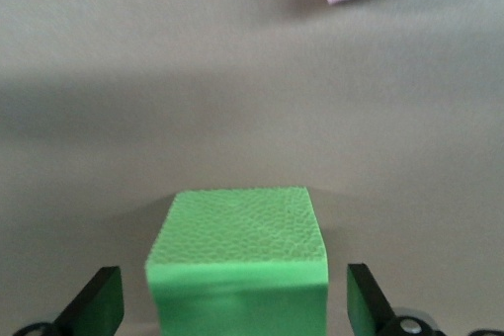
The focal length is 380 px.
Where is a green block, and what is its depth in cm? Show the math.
Position in the image: (237, 278)
Opposite edges: (147, 277), (327, 277)
Size in pixels = 327 - 147 = 180 px
Physical size ≈ 5.8 cm
Distance = focal length · physical size / size in pixels = 380 · 5.8 / 180 = 12.2 cm
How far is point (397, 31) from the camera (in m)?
0.164
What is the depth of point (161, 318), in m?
0.126
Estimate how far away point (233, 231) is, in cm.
14.4
